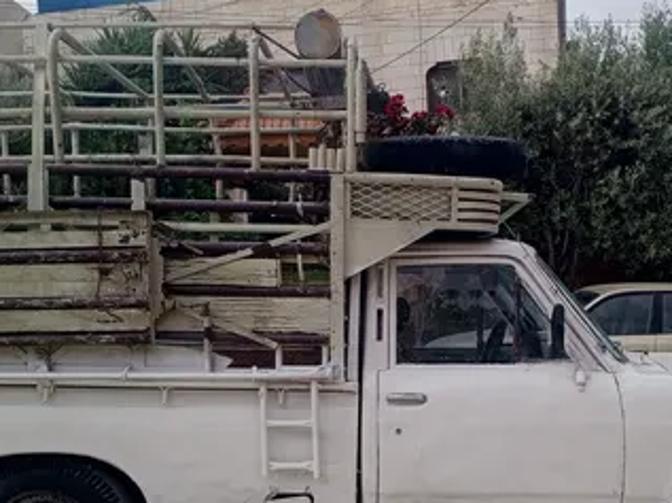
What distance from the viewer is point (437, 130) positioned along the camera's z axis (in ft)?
39.5

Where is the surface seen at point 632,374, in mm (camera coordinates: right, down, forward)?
(1330, 549, 4694)

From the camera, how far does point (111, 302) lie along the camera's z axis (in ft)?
15.4

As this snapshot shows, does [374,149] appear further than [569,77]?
No

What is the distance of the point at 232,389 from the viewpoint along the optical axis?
4.69 meters

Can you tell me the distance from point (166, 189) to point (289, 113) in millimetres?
3236

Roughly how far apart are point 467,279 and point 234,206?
1102 mm

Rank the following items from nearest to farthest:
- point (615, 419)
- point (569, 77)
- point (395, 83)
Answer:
point (615, 419), point (569, 77), point (395, 83)

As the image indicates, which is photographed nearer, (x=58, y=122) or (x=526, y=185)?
(x=58, y=122)

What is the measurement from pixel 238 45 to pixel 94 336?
1009 centimetres

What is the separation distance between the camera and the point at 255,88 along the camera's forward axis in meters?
4.81

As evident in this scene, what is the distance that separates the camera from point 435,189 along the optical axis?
4.81m

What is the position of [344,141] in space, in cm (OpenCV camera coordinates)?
(4, -54, 532)

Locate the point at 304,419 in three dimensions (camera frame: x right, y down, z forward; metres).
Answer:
(-0.14, 0.74, 4.65)

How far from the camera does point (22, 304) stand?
15.5 ft

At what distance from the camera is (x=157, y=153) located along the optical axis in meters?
4.95

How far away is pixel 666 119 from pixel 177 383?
7.95m

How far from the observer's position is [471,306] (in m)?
4.82

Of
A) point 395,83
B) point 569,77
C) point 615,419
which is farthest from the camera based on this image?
point 395,83

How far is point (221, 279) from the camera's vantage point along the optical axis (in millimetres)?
4912

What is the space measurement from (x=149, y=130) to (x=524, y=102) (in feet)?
22.9

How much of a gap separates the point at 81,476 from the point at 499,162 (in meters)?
2.41
